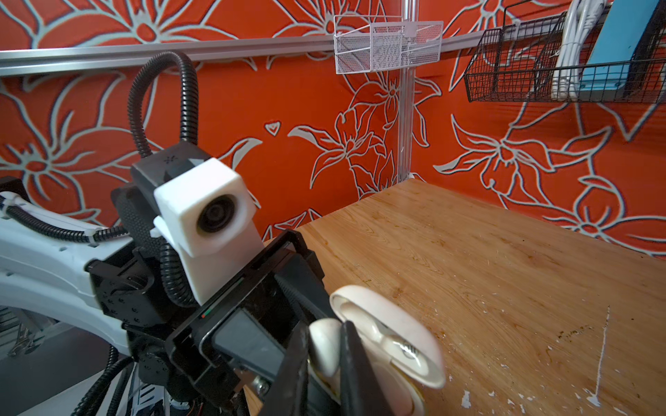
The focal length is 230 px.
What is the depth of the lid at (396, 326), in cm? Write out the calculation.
Real size ≈ 1.9 cm
Edge pixels: (379, 350), (407, 313)
Size in pixels = √((407 - 379)² + (350 - 313)²) = 46 px
Depth = focal length × real size / size in pixels = 230 × 1.9 / 46 = 9.5 cm
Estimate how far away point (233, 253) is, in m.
0.144
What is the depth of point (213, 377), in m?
0.132
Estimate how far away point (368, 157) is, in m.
0.814
